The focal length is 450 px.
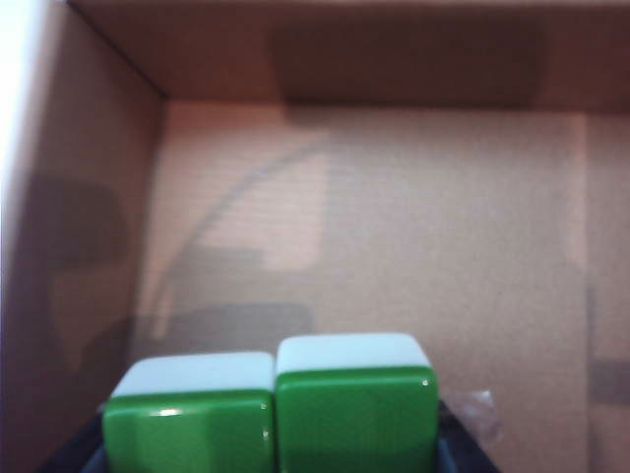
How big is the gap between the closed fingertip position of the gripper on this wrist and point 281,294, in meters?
0.063

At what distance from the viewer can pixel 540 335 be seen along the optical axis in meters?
0.152

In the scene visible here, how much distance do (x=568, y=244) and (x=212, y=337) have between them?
4.98 inches

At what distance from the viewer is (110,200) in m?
0.136

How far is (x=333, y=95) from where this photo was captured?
152 millimetres

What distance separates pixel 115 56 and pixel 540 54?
12.0 centimetres

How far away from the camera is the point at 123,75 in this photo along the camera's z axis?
0.136m

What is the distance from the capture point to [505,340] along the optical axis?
15.2cm

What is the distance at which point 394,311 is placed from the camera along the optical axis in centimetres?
15.4

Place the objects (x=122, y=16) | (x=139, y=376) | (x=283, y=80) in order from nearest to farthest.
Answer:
(x=139, y=376) → (x=122, y=16) → (x=283, y=80)

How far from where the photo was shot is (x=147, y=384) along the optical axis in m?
0.085

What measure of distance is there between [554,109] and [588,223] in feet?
0.133

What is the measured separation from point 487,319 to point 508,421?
0.112 feet

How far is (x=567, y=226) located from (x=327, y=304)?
0.284 ft

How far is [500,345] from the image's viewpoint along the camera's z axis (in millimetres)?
152

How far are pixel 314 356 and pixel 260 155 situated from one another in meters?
0.089

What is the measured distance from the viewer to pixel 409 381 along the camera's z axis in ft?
0.270

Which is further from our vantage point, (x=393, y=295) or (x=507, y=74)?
(x=393, y=295)

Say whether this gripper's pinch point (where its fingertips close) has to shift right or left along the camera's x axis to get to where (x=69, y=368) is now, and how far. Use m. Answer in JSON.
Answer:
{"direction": "left", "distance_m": 0.061}

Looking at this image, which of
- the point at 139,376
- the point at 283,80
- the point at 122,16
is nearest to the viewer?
the point at 139,376

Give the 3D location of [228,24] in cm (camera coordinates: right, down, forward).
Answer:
(-2.4, -5.4, 11.4)

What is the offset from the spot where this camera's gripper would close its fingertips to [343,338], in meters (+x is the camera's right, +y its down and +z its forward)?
(0.014, -0.016, 0.002)

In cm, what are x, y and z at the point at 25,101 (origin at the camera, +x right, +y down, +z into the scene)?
(-6.8, -3.1, 10.3)

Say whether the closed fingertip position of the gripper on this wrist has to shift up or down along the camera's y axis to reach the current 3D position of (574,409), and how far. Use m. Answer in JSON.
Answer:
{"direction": "down", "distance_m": 0.019}

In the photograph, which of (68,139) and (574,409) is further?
(574,409)

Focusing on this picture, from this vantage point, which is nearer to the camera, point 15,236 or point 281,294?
point 15,236

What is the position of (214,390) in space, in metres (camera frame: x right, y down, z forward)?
(-0.020, 0.028, 0.082)
